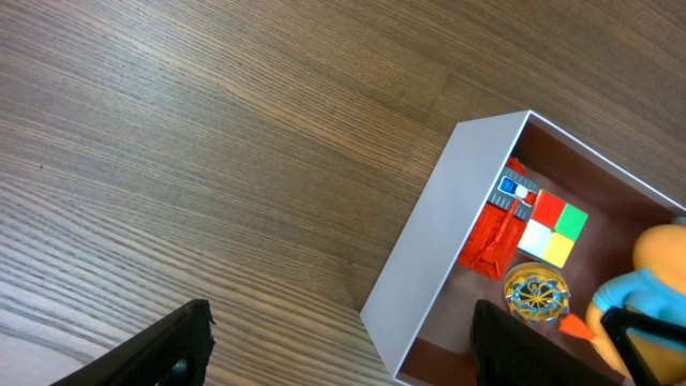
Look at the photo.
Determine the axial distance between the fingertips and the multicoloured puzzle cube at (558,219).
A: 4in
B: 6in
B
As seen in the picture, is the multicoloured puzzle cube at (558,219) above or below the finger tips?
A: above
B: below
A
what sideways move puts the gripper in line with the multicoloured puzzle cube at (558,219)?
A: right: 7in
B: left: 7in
A
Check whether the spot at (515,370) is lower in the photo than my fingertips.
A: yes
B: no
A
